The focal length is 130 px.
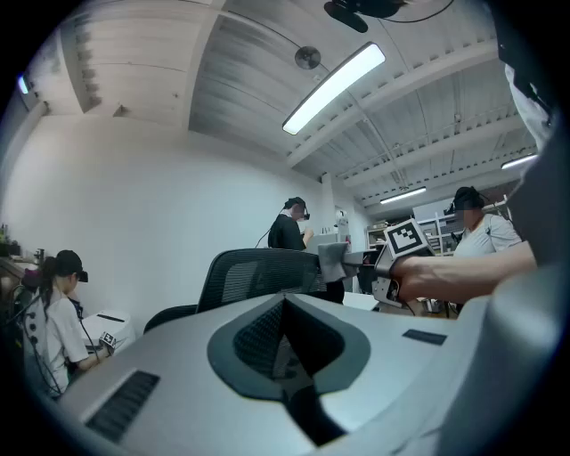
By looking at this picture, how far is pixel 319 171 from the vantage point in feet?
10.88

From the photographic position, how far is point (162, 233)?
1371mm

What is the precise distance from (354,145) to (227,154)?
2475mm

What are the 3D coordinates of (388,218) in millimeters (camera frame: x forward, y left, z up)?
(4764, -4228, 366)

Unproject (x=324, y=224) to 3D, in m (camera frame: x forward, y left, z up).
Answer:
(3.152, -0.917, 0.063)

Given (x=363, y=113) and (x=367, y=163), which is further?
(x=367, y=163)

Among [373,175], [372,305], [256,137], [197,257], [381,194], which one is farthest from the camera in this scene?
[381,194]

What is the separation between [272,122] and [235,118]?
2.004 feet

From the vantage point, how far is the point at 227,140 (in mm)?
2032

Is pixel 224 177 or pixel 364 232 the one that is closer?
pixel 224 177

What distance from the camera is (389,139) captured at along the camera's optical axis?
1.98 meters

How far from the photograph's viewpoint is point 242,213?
81.10 inches

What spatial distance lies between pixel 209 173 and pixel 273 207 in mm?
1217

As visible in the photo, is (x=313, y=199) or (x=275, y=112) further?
(x=313, y=199)

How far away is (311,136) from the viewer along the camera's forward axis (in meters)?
2.17

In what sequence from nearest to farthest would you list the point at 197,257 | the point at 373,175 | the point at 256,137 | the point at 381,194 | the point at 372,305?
1. the point at 372,305
2. the point at 197,257
3. the point at 256,137
4. the point at 373,175
5. the point at 381,194

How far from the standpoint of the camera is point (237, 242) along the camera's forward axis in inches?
77.03

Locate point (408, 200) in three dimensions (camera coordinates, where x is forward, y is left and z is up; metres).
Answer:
(3.628, -4.181, 0.917)

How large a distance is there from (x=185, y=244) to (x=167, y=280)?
542mm

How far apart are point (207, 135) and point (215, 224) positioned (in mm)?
1557

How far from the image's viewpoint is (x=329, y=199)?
10.314ft

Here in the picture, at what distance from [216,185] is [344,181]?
3.34 metres

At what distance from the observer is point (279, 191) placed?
2532 millimetres
